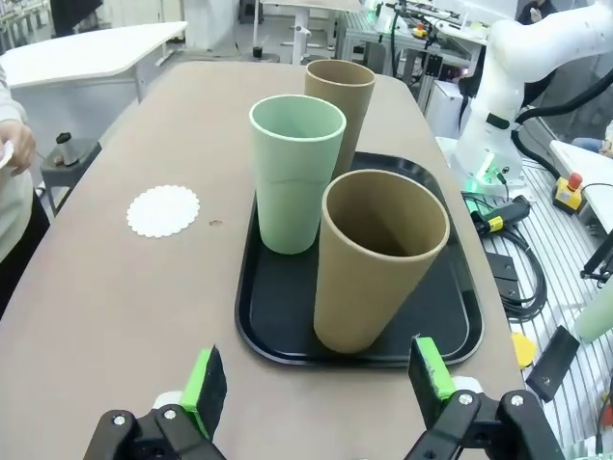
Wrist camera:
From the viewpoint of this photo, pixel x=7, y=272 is 43 centimetres away.
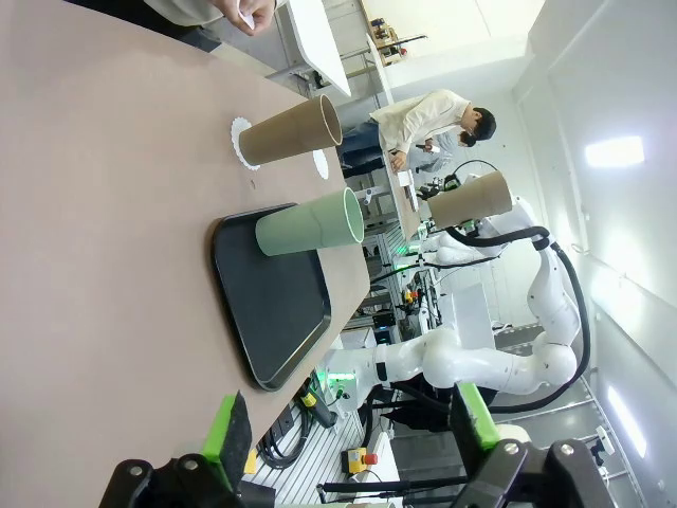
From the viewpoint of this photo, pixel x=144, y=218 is 39 centimetres away.
